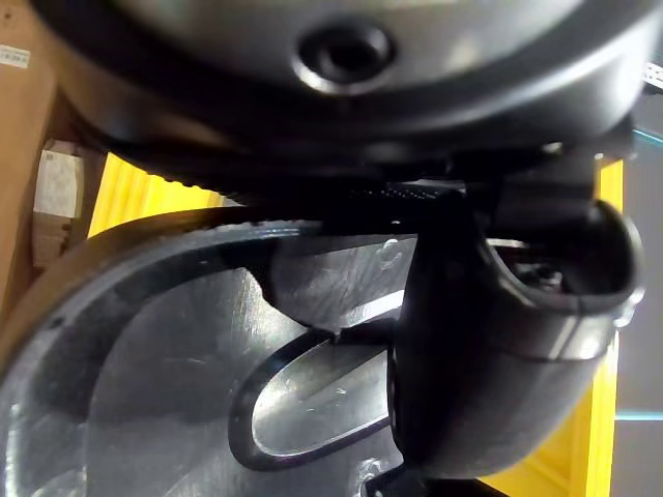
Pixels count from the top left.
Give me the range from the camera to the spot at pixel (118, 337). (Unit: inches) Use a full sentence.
The spot at pixel (118, 337) lies at roughly 3.2 inches from the camera.
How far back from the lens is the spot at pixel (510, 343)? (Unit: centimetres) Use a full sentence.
The distance between the lens and the spot at pixel (510, 343) is 5.1 centimetres.
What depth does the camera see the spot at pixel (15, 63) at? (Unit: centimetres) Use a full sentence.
The spot at pixel (15, 63) sits 44.3 centimetres from the camera.
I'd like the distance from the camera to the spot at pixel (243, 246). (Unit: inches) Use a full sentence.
The estimated depth of the spot at pixel (243, 246) from the camera is 2.9 inches.
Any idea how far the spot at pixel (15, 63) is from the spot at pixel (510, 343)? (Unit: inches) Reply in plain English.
Straight-line distance, the spot at pixel (15, 63) to the spot at pixel (510, 343): 28.7 inches.
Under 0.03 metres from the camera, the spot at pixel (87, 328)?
no
